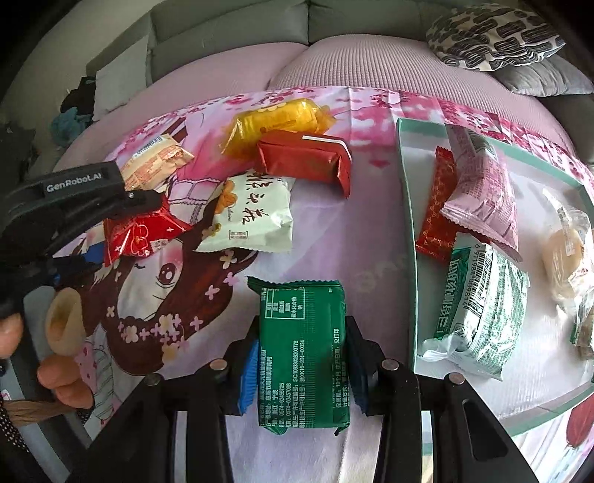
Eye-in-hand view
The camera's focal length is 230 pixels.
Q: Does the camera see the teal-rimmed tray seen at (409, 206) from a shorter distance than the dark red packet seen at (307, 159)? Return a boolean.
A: true
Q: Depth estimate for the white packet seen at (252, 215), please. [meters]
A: 0.149
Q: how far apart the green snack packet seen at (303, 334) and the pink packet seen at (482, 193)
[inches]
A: 4.7
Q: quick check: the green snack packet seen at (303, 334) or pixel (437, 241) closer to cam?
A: green snack packet seen at (303, 334)
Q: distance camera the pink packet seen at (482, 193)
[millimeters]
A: 91
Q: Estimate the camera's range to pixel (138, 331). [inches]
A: 5.7
